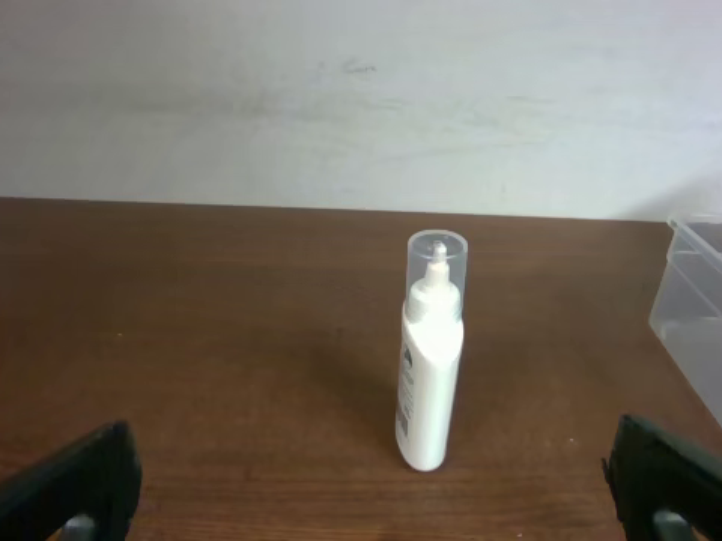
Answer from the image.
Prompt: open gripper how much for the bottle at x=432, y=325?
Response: Approx. 0.03 m

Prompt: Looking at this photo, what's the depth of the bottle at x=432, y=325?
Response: Approx. 0.25 m

